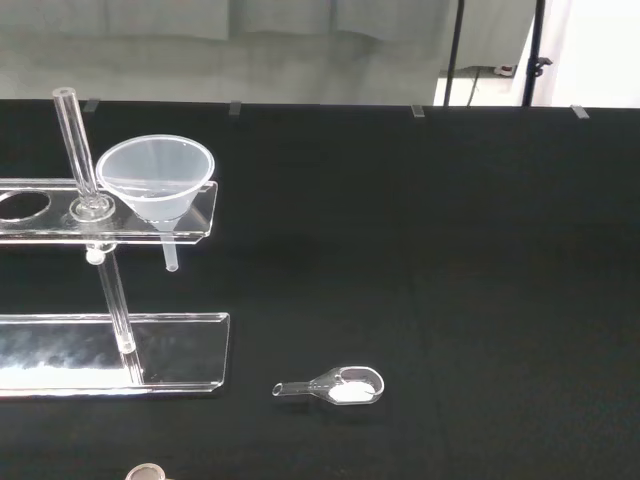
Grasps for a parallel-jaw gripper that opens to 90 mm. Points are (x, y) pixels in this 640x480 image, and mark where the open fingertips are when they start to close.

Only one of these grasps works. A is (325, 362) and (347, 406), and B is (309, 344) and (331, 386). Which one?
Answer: A

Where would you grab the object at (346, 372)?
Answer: [[362, 364], [362, 399]]

